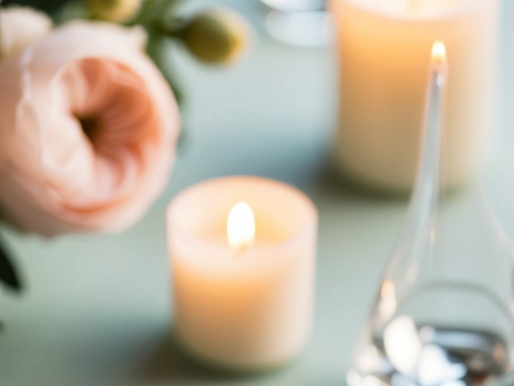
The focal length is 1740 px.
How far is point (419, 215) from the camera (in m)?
0.500
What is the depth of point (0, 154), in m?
0.500
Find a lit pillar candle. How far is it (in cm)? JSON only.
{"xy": [400, 50], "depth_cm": 57.4}
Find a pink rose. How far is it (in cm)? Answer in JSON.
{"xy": [74, 129], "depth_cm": 50.3}
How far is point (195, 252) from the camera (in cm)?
52.0
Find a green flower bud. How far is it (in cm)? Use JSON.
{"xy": [215, 36], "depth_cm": 54.5}
